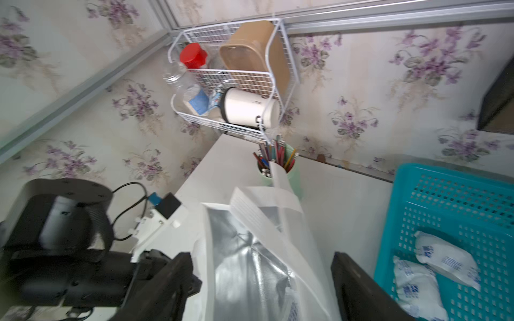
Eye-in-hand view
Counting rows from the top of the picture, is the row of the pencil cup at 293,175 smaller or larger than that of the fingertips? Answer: The row number is smaller for the pencil cup at 293,175.
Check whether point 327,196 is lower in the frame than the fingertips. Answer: No.
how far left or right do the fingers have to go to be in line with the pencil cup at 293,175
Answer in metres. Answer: Something like 0.081 m right.
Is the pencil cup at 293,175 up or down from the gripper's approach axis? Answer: Move the gripper down.
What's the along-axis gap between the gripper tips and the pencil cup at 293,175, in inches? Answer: Around 12.3 in to go.
